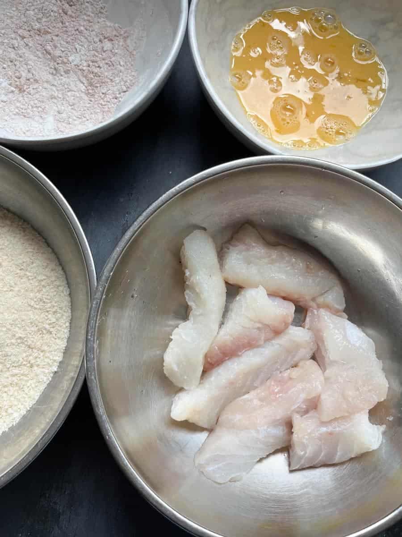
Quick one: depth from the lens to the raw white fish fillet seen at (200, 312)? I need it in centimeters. 49.9 cm
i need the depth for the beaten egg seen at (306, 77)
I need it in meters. 0.538 m
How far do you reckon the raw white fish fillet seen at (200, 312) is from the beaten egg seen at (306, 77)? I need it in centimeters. 17.4 cm
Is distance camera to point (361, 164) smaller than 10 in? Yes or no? no
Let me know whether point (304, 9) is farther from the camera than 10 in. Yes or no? yes
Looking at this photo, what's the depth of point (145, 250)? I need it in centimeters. 48.3 cm
